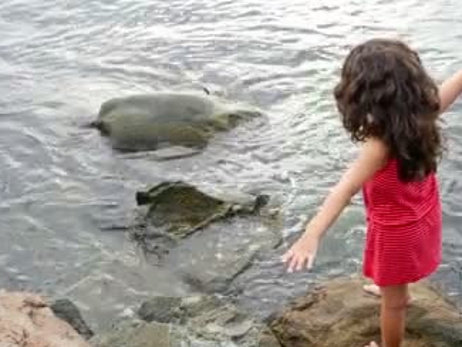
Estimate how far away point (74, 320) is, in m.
6.04
